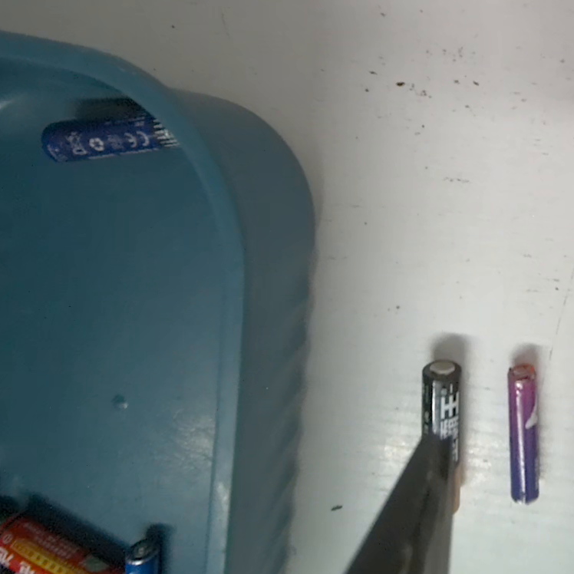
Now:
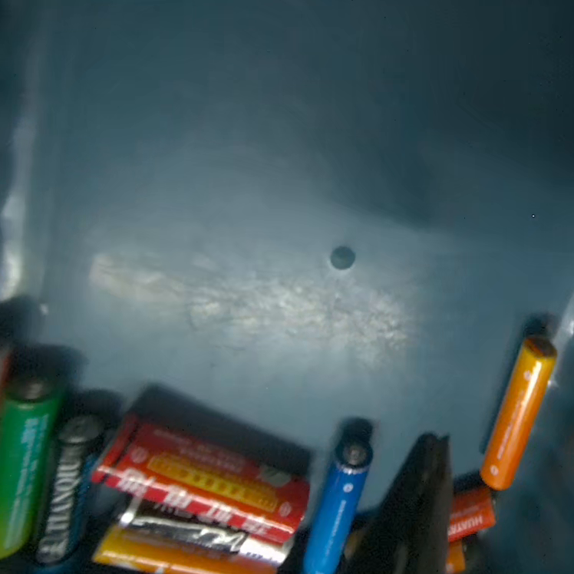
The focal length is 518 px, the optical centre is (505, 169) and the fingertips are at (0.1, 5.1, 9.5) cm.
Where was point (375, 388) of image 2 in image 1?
[157, 498]
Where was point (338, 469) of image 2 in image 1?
[128, 561]
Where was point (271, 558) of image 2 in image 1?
out of view
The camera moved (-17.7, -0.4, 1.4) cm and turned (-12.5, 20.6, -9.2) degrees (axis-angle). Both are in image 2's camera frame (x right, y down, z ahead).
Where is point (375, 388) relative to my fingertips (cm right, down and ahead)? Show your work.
Same point in image 1: (157, 498)
Lens distortion: small
Without the rotation = (157, 498) rotated by (12.5, -20.6, 9.2) degrees = (-205, 364)
Disparity in x = -205 - 375 = -580 px
Pixels from centre = -205 - 505 = -710 px
Depth = (focal length * move right - pixels from centre * move ahead) / disparity = (518 * (-17.7) - (-710) * 1.4) / (-580) = (-9168.6 - (-994)) / (-580) = -8174.6 / (-580) = 14.1 cm
Right of the camera ≈ -3.5 cm
Down from the camera ≈ 5.6 cm
Offset = (right, down, depth) - fingertips = (-3.5, 5.6, 14.1) - (0.1, 5.1, 9.5) = (-3.6, 0.5, 4.6) cm
Between the fingers? no
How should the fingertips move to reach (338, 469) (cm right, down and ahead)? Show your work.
Same point in image 1: (128, 561)
Lens distortion: small
Without the rotation = (128, 561) rotated by (12.5, -20.6, 9.2) degrees = (-253, 436)
Disparity in x = -253 - 338 = -591 px
Pixels from centre = -253 - 505 = -758 px
Depth = (focal length * move right - pixels from centre * move ahead) / disparity = (518 * (-17.7) - (-758) * 1.4) / (-591) = (-9168.6 - (-1061.2)) / (-591) = -8107.4 / (-591) = 13.7 cm
Right of the camera ≈ -4.4 cm
Down from the camera ≈ 7.4 cm
Offset = (right, down, depth) - fingertips = (-4.4, 7.4, 13.7) - (0.1, 5.1, 9.5) = (-4.5, 2.3, 4.2) cm
Between the fingers? no
